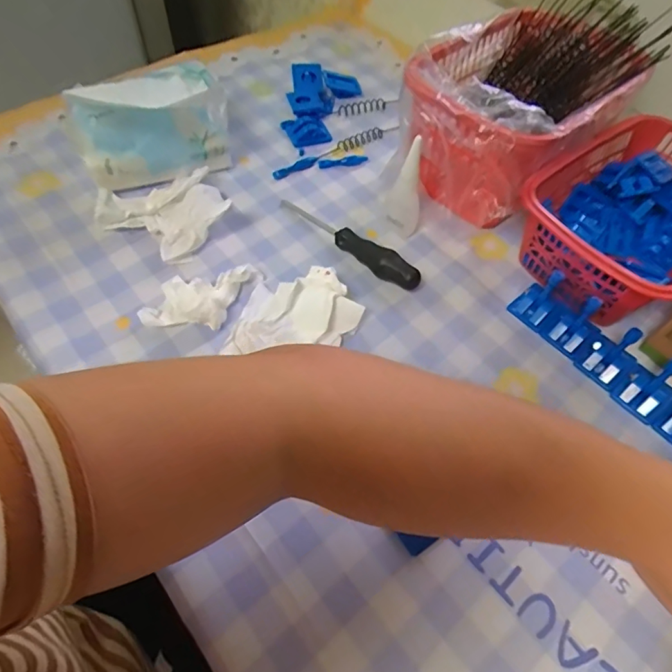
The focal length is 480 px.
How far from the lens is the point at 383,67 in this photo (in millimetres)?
616

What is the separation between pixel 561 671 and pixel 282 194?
42.3 cm

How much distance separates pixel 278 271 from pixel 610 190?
0.313m

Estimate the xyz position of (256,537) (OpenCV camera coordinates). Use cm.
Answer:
(-5.0, 12.7, 30.1)

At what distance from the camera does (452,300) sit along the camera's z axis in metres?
0.415

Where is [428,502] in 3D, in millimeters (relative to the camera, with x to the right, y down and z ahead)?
(39, 70, 200)

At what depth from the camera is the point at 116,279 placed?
408 mm

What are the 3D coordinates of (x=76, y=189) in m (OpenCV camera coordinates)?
(-0.250, -0.141, 0.460)

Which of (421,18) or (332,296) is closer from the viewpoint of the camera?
(332,296)

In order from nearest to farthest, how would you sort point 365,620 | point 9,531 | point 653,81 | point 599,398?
point 9,531 → point 365,620 → point 599,398 → point 653,81

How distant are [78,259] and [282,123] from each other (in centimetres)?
25.8

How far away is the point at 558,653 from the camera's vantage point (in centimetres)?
27.8

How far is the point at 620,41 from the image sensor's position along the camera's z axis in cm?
45.3

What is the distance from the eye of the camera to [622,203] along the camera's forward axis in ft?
1.465

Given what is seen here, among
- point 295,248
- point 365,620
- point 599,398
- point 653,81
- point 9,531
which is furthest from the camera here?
point 653,81

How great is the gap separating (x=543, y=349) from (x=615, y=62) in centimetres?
29.3

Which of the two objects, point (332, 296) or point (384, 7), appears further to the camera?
point (384, 7)

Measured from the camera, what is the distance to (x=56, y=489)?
0.504 feet

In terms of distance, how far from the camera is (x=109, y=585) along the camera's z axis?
182mm

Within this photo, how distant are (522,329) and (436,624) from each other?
23.6 cm

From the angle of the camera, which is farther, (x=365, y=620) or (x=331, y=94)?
(x=331, y=94)

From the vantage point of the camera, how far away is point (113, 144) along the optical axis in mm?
435

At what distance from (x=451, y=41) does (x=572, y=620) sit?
18.27 inches
